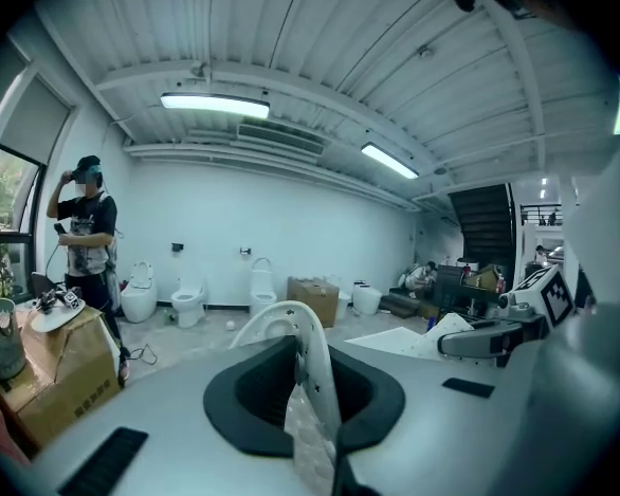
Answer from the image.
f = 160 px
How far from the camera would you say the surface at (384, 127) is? about 65.3in
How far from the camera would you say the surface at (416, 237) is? about 182.2in
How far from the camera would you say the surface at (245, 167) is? about 100.3in
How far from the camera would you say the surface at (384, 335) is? about 42.8in
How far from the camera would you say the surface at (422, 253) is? about 186.3in
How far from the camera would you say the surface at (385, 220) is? about 157.7in
